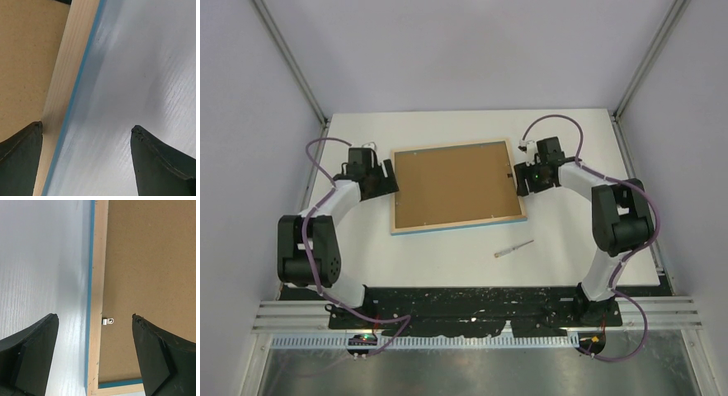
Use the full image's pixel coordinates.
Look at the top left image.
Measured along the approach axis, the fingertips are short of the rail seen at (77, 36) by 3.1 cm.
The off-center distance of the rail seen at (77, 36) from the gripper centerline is 0.4 cm to the left.
